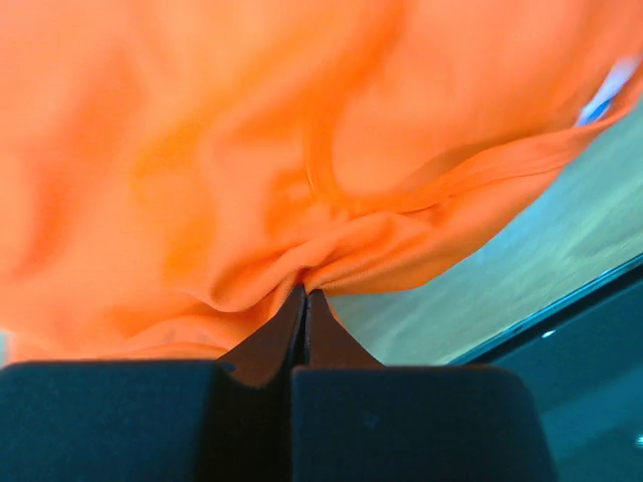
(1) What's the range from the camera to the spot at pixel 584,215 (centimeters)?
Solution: The depth is 18.8cm.
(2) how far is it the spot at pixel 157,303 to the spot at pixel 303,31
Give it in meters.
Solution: Roughly 0.139m.
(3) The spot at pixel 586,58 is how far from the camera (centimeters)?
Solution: About 16.4cm.
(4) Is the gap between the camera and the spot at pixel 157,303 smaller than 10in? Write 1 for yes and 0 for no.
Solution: 1
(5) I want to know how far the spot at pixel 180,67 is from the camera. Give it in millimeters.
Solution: Estimated at 171mm.
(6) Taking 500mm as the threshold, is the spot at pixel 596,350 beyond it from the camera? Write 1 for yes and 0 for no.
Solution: 0
